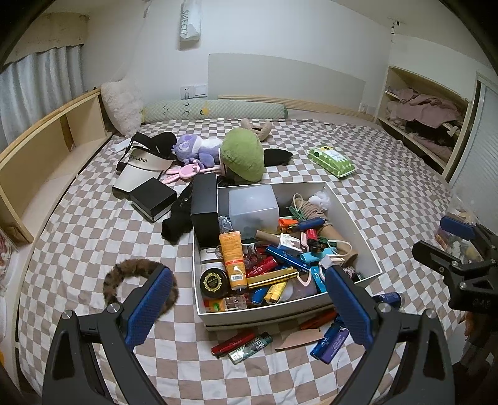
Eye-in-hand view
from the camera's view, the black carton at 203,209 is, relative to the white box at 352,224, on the left.
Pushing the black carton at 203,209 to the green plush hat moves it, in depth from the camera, farther
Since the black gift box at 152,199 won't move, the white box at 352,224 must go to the left in the image to meet it.
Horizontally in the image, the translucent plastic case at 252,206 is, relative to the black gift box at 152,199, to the right.
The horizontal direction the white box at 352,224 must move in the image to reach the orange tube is left.
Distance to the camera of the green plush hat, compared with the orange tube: farther.
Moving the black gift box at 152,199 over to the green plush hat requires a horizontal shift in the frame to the right.
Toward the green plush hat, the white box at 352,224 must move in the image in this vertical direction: up.
